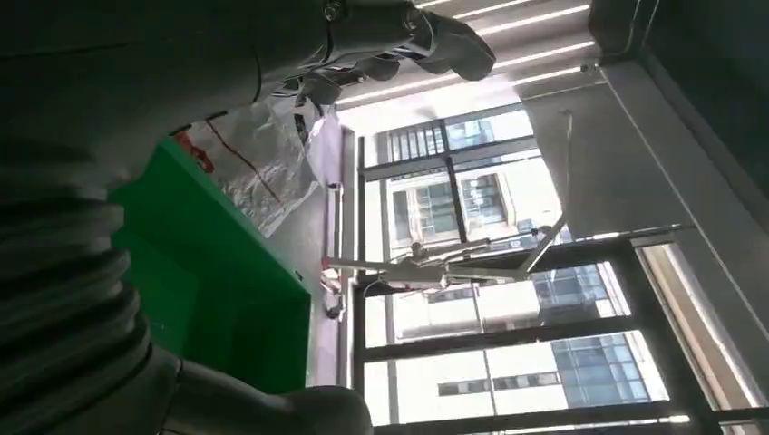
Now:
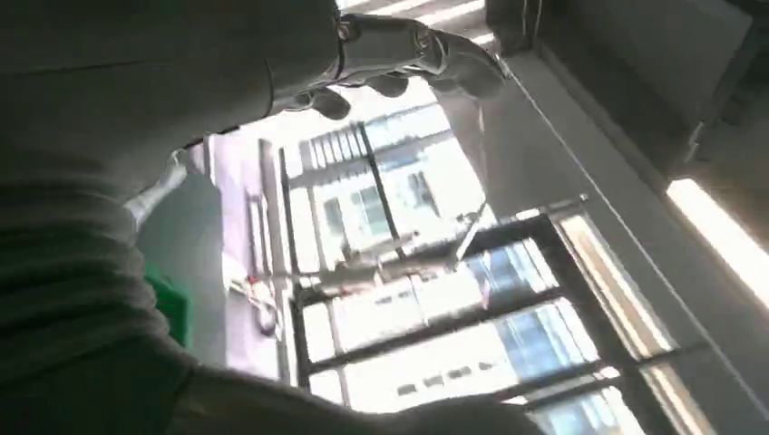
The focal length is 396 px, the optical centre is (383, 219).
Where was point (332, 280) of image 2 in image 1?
[397, 274]
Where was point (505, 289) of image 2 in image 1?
[569, 310]
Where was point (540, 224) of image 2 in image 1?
[620, 249]
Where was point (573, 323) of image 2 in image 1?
[642, 356]
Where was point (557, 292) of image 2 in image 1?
[628, 321]
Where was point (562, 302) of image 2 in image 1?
[633, 332]
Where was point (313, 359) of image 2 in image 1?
[368, 347]
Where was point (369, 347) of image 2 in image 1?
[421, 344]
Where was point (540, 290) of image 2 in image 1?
[607, 316]
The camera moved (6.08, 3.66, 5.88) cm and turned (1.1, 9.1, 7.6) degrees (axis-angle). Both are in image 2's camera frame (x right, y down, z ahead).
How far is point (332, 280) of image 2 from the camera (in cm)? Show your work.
Same point in image 1: (397, 274)
Lens distortion: small
With the camera's turn undone = (397, 274) rotated by (-1.1, -9.1, -7.6) degrees = (342, 284)
Shift in x = 342 - 332 = 10 px
Pixels from centre = 342 - 383 = -41 px
Depth = (focal length * move right - pixels from centre * move ahead) / shift = (396 * 6.08 - (-41) * 5.88) / 10 = (2407.68 - (-241.08)) / 10 = 2648.76 / 10 = 264.9 cm
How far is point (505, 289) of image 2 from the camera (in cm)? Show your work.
Same point in image 1: (569, 310)
Lens distortion: small
With the camera's turn undone = (569, 310) rotated by (-1.1, -9.1, -7.6) degrees = (508, 292)
Shift in x = 508 - 505 = 3 px, too small to triangulate
Estimated depth ~ 338.9 cm
